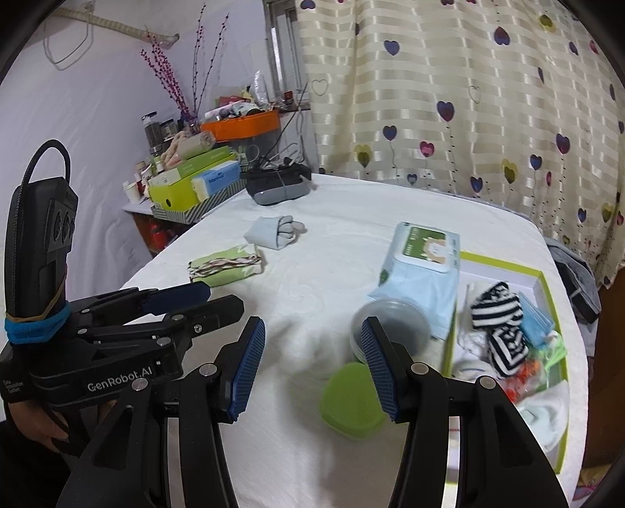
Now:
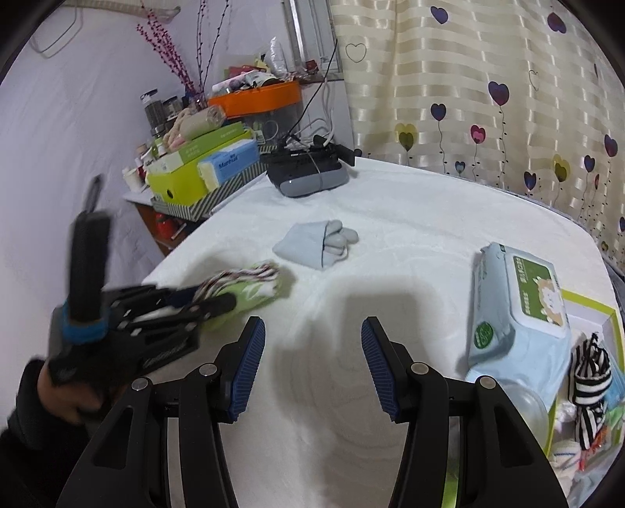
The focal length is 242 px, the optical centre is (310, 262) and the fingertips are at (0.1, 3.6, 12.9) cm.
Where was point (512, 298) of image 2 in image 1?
[397, 248]
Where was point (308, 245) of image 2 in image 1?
[267, 232]
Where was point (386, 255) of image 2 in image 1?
[325, 239]
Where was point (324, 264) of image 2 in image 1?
[279, 245]
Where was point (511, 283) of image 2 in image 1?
[401, 240]
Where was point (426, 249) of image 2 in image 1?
[355, 234]
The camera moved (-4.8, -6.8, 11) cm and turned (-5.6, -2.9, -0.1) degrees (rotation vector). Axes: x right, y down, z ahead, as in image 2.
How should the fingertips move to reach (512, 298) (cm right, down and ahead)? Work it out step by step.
Same point in image 1: (397, 248)
Lens distortion: too large to triangulate
Depth ≈ 13.6 cm
Right of the camera ≈ 15.6 cm
Down from the camera ≈ 2.8 cm
From the fingertips = (right, down, depth) − fingertips = (15.6, 2.8, 13.6) − (0.1, 3.6, 12.9) = (15.5, -0.8, 0.7) cm
Would closing now pinch that exact spot? no
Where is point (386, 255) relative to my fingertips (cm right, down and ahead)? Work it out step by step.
Same point in image 1: (325, 239)
Lens distortion: too large to triangulate
Depth ≈ 28.2 cm
Right of the camera ≈ 9.2 cm
Down from the camera ≈ -0.8 cm
From the fingertips = (right, down, depth) − fingertips = (9.2, -0.8, 28.2) − (0.1, 3.6, 12.9) = (9.1, -4.4, 15.3) cm
Would closing now pinch that exact spot? no
